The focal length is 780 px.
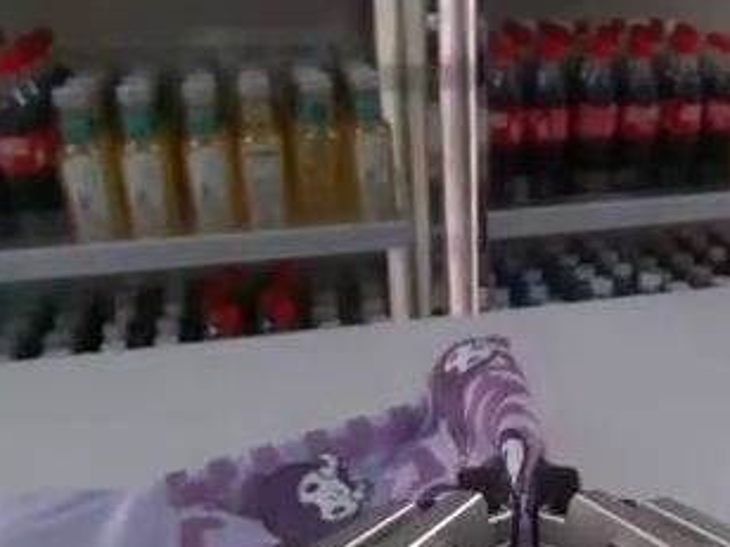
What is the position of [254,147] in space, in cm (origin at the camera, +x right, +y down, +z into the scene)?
(-13.8, -16.2, 104.7)

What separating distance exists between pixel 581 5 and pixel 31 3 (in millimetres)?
909

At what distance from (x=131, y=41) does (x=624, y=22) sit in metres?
0.820

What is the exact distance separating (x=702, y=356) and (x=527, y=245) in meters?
0.890

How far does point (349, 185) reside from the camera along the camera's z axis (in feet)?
3.578

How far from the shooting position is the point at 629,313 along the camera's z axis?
1.825ft

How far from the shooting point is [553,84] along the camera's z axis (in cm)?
108.5

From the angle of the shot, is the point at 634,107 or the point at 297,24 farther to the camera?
the point at 297,24

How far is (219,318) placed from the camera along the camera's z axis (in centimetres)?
111.9

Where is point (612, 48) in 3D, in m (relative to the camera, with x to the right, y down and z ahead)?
(0.357, -0.323, 1.092)

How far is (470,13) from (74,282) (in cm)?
76.3

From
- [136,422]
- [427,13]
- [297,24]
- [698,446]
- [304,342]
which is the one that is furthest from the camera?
[297,24]

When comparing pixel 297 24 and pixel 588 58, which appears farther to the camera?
pixel 297 24

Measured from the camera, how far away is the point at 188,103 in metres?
1.032

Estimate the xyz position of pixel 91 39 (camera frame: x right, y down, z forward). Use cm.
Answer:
(-42.3, -36.7, 130.1)

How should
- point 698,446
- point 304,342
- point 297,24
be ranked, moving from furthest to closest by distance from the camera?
point 297,24 → point 304,342 → point 698,446

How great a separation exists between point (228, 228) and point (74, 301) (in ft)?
1.179

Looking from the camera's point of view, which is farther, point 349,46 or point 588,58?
point 349,46

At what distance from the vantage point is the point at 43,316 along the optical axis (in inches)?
48.97

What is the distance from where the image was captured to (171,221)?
3.477 feet

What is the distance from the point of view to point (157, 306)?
1253 millimetres

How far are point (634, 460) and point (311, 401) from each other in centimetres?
18.8

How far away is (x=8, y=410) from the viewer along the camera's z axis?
47.7 centimetres
